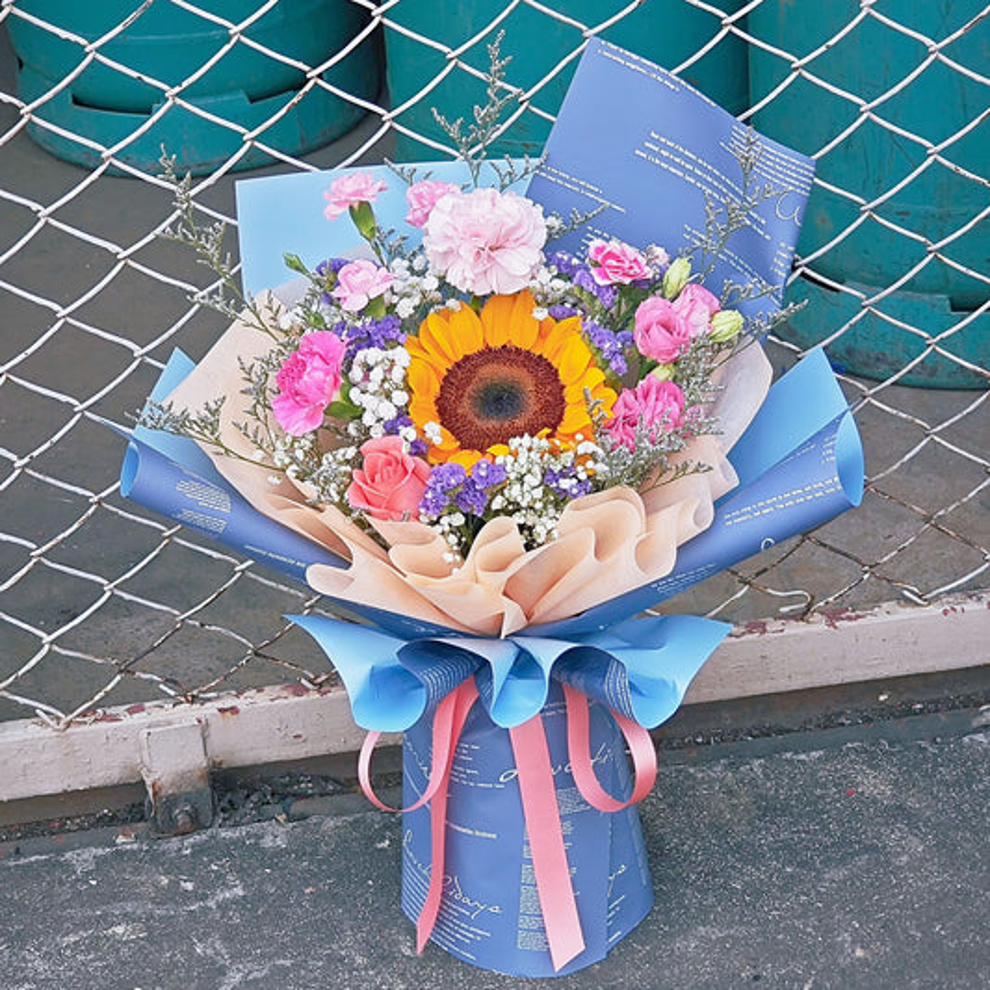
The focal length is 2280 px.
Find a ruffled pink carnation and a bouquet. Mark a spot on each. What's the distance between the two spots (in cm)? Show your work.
Ruffled pink carnation: pixel (485, 240), depth ~ 126.3 cm
Bouquet: pixel (504, 515), depth ~ 128.0 cm
Gap in the image plane ~ 15.3 cm
Depth gap = 128.0 - 126.3 = 1.7 cm
Straight-line distance = sqrt(gap in the image plane**2 + depth gap**2) = sqrt(15.3**2 + 1.7**2) = 15.4 cm
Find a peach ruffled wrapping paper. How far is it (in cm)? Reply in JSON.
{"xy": [496, 556], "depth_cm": 126.6}
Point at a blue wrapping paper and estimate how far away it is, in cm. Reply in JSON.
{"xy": [606, 634], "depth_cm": 136.4}
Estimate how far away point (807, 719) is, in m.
1.712
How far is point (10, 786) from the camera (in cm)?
160.3
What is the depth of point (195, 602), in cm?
187.4
